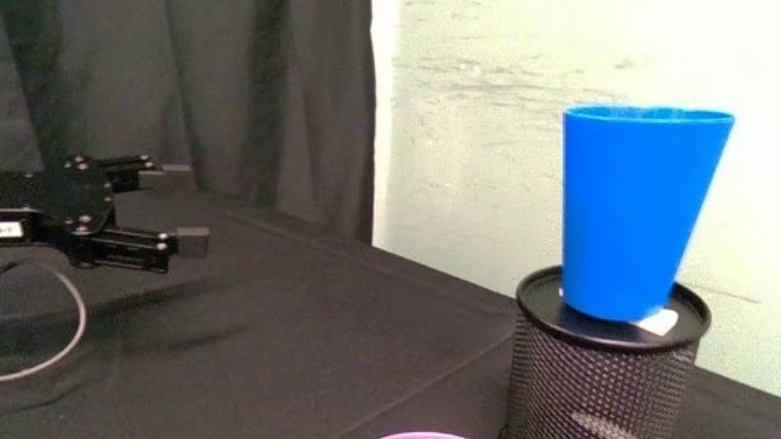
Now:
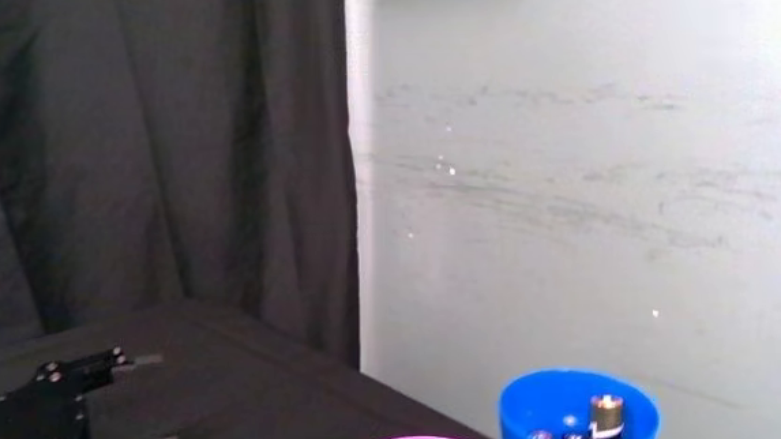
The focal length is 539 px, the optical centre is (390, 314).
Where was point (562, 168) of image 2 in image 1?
[592, 57]
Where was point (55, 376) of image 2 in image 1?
[82, 166]
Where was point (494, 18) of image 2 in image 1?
out of view
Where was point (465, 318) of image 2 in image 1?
[481, 227]
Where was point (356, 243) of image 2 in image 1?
[373, 151]
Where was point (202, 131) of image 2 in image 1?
[222, 14]
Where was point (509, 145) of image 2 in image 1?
[538, 36]
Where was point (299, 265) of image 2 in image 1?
[314, 170]
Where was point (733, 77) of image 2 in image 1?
out of view
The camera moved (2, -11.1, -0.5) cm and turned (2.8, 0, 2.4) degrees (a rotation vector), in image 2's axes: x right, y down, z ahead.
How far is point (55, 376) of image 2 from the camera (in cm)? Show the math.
Same point in image 1: (82, 166)
Lens distortion: small
With the camera's turn undone = (82, 166) rotated by (-2.8, 0, -2.4) degrees = (80, 207)
Parallax in y = 207 - 376 = -169 px
Pixels from centre = 207 - 314 = -107 px
Depth = (focal length · move down - pixels from centre · move ahead) / parallax = (539 · (-11.1) - (-107) · (-0.5)) / (-169) = (-5982.9 - 53.5) / (-169) = -6036.4 / (-169) = 35.7 cm
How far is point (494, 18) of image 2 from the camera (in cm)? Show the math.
Same point in image 1: out of view, so can't triangulate
Depth ≈ 68.9 cm
